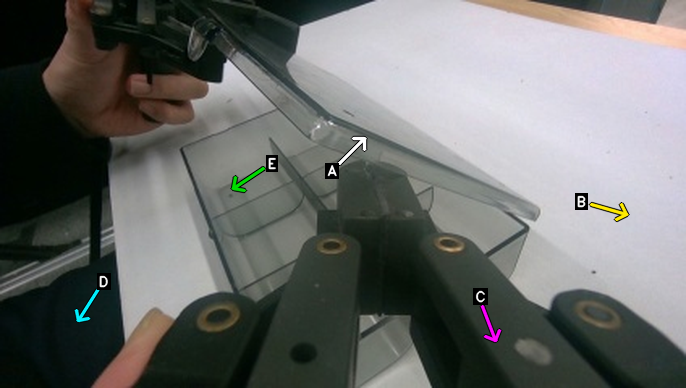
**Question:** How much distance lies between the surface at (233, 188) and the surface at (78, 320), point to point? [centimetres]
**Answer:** approx. 18.8 cm

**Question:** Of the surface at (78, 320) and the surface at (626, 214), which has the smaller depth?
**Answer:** the surface at (626, 214)

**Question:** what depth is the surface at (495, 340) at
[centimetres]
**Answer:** approx. 5.0 cm

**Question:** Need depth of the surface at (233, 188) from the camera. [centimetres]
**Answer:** approx. 26.3 cm

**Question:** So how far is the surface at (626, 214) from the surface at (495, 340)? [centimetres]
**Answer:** approx. 20.9 cm

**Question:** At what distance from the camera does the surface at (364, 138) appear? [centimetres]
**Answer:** approx. 9.7 cm

